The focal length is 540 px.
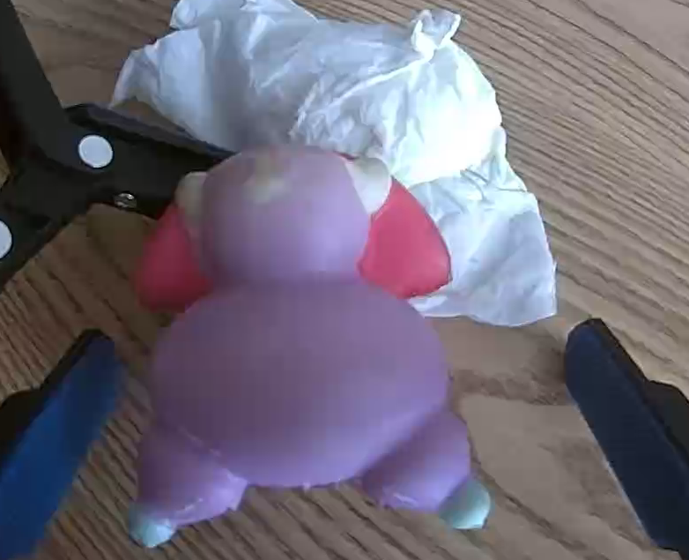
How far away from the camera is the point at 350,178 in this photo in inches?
3.70

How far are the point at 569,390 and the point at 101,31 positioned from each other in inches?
7.50

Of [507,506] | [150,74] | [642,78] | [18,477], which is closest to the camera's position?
[18,477]

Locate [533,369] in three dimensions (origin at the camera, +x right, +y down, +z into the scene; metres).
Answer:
(0.043, 0.022, 0.118)

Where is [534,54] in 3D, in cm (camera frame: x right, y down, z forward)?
(6.4, -7.4, 16.2)

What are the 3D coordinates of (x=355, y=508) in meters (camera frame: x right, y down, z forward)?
(0.002, 0.048, 0.106)

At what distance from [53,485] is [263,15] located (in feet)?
0.38

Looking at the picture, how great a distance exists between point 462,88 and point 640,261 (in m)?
0.07

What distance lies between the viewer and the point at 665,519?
7.0cm

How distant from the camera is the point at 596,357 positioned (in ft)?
0.33

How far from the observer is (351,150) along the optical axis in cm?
11.3

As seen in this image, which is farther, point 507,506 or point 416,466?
point 507,506

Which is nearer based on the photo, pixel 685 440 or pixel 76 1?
pixel 685 440

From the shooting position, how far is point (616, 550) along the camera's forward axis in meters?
0.10

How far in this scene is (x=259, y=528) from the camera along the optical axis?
10.4 centimetres

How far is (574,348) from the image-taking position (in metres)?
0.11

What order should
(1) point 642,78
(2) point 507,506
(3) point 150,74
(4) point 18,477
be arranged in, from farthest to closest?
(1) point 642,78, (3) point 150,74, (2) point 507,506, (4) point 18,477

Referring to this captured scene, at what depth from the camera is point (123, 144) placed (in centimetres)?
10.1

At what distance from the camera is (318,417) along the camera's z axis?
8.1cm

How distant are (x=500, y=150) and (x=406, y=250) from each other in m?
0.04

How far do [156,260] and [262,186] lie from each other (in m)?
0.03

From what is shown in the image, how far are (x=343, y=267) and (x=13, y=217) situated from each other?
0.06 metres

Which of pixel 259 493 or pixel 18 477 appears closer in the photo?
pixel 18 477
